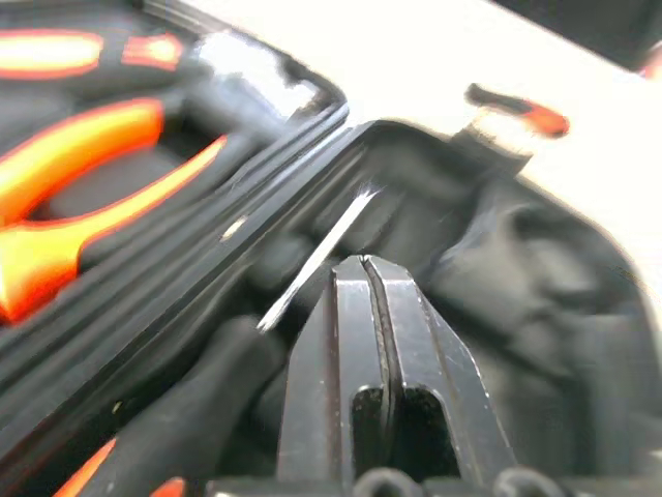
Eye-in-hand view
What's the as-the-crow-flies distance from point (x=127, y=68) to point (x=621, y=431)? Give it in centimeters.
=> 21.4 cm
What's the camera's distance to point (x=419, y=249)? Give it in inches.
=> 6.4 in
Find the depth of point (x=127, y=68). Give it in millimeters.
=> 161 mm
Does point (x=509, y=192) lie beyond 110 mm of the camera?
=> yes
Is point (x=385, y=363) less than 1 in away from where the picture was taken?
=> no
